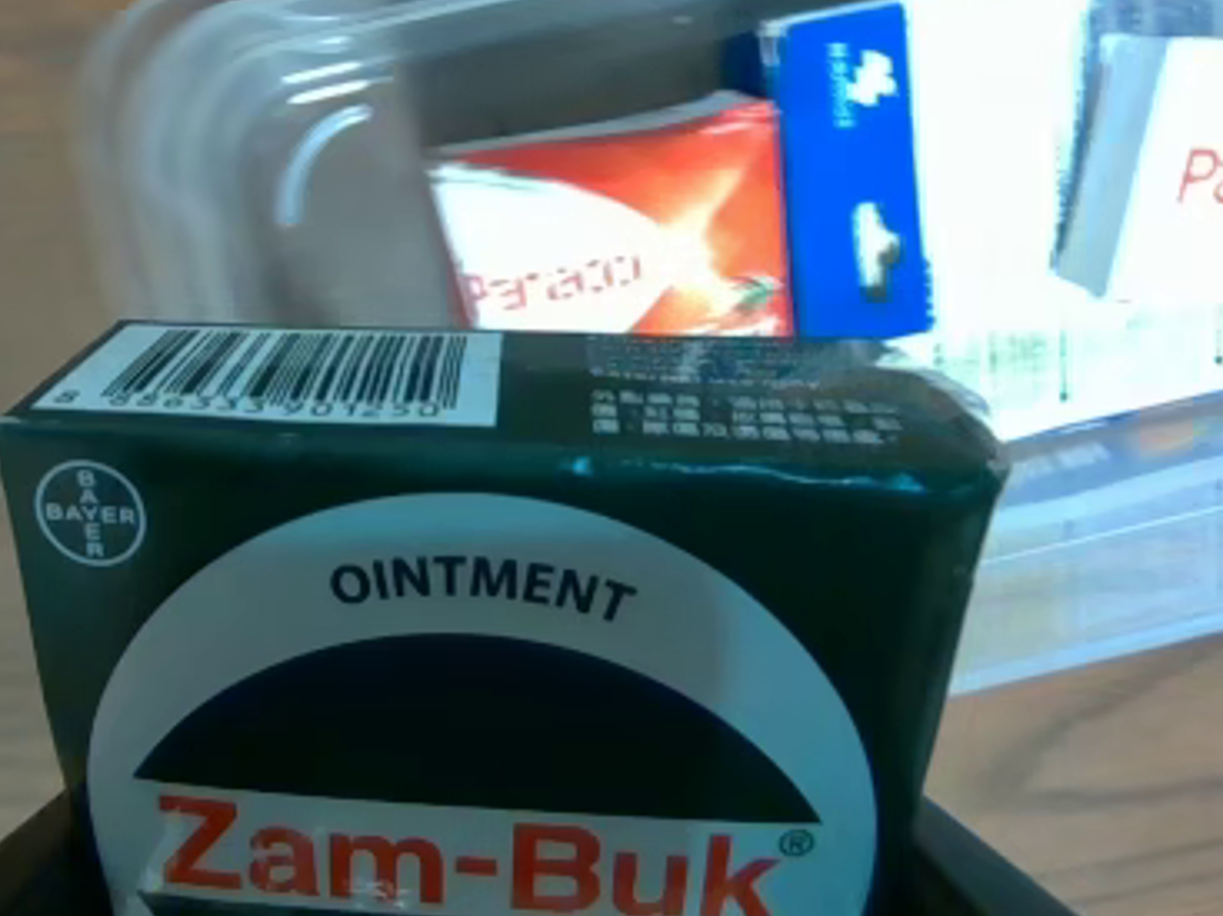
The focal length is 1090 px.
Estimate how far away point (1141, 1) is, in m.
0.223
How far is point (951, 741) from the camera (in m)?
0.301
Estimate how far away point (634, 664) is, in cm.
6.7
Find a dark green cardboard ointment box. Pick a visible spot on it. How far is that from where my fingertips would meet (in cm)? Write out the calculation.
Where the fingertips would meet: pixel (444, 835), depth ≈ 9.5 cm
Dark green cardboard ointment box: pixel (494, 597), depth ≈ 6.6 cm
Ahead = object depth − fingertip depth = 6.6 − 9.5 = -2.9 cm
Right of the fingertips ≈ 0.3 cm
Down from the fingertips ≈ -2.5 cm
Distance = √(ahead² + right² + down²) = √((-2.9)² + 0.3² + (-2.5)²) = 3.8 cm
